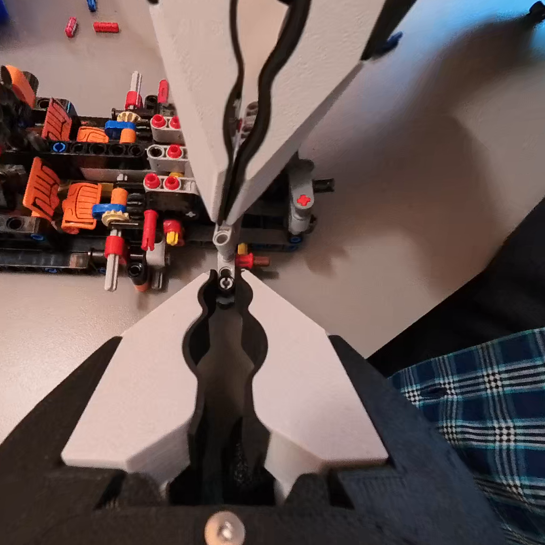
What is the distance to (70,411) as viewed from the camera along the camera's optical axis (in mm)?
64

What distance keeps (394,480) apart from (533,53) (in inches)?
13.08

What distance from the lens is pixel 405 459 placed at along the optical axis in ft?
0.21

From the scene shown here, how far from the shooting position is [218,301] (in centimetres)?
14.6

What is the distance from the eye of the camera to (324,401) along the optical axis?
0.243ft

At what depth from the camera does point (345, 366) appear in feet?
0.28

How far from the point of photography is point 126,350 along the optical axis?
0.271ft

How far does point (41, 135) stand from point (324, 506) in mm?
169

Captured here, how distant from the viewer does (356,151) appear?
8.28 inches

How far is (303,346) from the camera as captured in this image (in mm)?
91

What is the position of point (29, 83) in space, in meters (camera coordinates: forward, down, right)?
(0.136, -0.080, -0.105)

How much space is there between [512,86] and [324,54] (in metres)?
0.23

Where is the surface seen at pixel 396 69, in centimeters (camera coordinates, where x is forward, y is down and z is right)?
(25.0, -13.3, 7.9)

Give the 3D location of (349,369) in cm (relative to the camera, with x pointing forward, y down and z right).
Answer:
(8.4, 2.6, 1.9)

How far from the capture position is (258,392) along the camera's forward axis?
2.94 inches

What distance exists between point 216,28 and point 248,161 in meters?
0.03

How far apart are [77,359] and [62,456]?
8.5 cm
